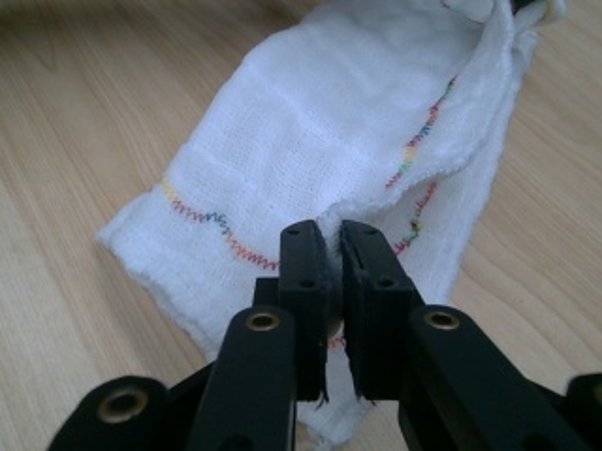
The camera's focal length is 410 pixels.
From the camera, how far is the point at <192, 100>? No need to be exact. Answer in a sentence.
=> The camera is 209 millimeters from the point at <192, 100>.
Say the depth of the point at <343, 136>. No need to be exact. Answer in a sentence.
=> I'd say 204 millimeters.
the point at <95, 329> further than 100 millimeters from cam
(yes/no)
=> yes
